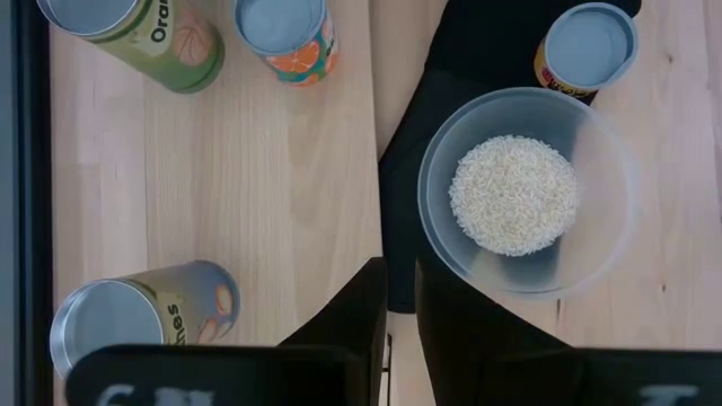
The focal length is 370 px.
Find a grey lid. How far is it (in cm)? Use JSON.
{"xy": [592, 43], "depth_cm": 28.1}
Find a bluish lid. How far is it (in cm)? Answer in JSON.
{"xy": [276, 23], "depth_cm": 24.5}
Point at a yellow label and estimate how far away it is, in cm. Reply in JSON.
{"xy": [547, 79], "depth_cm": 29.5}
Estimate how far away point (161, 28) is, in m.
0.23
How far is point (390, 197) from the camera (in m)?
0.32
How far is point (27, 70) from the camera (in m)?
0.36
